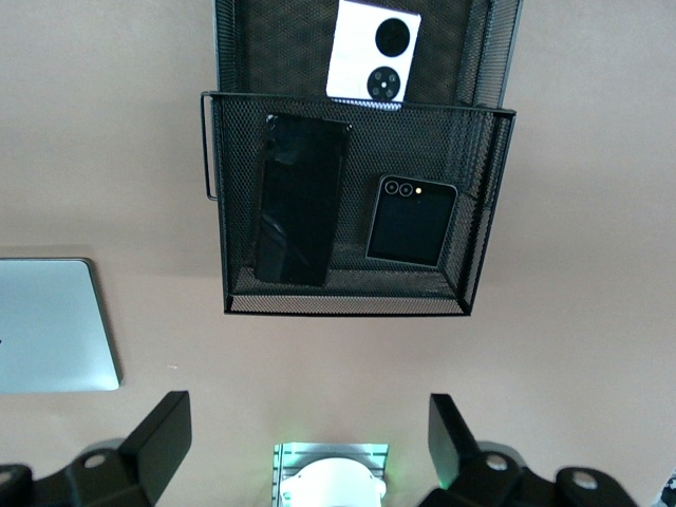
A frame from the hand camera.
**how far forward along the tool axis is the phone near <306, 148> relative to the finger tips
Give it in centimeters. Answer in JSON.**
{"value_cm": 19.6}

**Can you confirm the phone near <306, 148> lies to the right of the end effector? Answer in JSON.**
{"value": false}

